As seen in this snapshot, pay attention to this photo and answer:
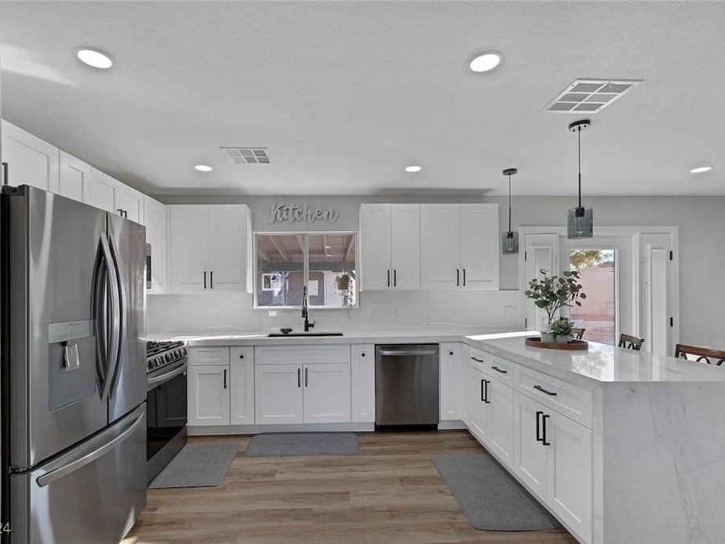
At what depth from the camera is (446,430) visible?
13.4ft

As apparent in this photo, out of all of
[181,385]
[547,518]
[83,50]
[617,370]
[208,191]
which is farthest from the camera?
[208,191]

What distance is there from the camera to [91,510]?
1.88 meters

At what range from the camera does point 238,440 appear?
3.83 m

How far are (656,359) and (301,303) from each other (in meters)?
3.26

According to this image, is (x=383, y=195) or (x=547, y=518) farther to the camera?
(x=383, y=195)

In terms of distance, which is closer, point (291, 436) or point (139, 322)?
point (139, 322)

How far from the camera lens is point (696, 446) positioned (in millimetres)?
1940

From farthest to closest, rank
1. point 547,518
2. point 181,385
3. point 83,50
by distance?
point 181,385 → point 547,518 → point 83,50

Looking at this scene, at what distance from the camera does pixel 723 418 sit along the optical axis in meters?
1.94

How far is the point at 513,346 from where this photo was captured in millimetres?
3102

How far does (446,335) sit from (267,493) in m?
2.16

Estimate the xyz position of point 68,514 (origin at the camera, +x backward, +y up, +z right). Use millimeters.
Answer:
(-1724, -1038, -1264)

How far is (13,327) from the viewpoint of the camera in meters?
1.53

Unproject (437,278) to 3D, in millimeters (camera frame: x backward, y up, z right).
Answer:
(-4472, -68, 799)

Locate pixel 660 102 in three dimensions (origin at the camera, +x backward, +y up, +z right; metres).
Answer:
(-2.42, 0.97, 1.70)

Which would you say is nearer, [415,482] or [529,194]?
[415,482]

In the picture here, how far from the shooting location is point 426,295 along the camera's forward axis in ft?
15.6

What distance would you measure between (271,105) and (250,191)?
224cm

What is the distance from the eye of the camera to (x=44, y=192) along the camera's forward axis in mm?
1608

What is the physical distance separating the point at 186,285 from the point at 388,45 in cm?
330

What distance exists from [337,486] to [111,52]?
2.89 meters

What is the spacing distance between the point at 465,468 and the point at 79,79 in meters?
3.49
